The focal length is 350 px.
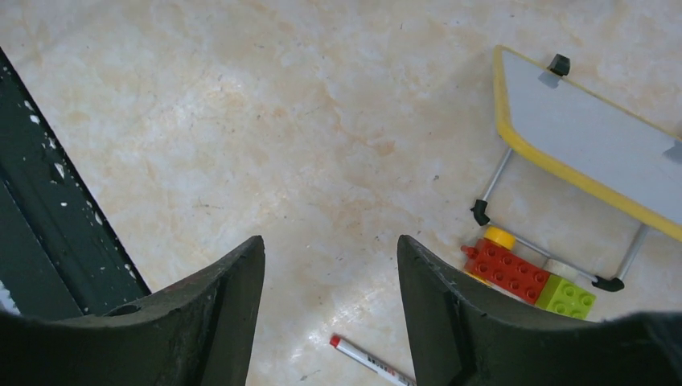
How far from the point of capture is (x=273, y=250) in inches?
13.62

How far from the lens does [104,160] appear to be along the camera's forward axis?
0.356 metres

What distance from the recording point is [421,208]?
34.2 cm

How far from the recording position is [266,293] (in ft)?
1.130

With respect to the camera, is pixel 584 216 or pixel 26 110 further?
pixel 26 110

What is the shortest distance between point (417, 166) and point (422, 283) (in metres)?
0.247

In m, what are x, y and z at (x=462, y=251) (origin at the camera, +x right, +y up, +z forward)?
(0.117, -0.054, 0.337)

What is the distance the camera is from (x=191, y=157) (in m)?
0.353

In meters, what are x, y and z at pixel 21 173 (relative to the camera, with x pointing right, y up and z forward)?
(-0.331, 0.023, 0.356)

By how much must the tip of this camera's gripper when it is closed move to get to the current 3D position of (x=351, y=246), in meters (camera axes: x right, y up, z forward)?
(0.015, -0.030, 0.194)

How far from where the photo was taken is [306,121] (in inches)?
13.76

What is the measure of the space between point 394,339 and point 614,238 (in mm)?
235

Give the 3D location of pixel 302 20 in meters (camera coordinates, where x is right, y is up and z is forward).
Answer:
(-0.039, 0.179, 0.354)

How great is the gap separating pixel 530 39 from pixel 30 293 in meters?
0.565

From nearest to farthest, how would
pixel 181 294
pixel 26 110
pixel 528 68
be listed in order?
pixel 181 294, pixel 528 68, pixel 26 110

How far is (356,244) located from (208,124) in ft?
0.634

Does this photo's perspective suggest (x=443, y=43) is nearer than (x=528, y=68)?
No

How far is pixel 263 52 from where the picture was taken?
35.4cm

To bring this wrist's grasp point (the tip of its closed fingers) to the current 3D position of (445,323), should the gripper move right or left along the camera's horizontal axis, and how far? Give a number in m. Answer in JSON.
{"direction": "right", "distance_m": 0.030}

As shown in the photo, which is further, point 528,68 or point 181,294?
point 528,68

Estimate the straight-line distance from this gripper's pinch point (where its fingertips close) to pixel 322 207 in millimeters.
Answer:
197

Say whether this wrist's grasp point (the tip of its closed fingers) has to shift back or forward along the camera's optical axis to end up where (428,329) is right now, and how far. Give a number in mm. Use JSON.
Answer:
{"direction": "back", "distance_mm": 46}

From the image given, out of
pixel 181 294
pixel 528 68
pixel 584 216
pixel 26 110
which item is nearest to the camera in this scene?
pixel 181 294

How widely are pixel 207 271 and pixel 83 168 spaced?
1.134 feet

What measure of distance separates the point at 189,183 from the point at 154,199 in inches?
1.59

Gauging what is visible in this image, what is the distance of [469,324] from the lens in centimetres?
7.1

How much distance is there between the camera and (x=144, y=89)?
0.357 meters
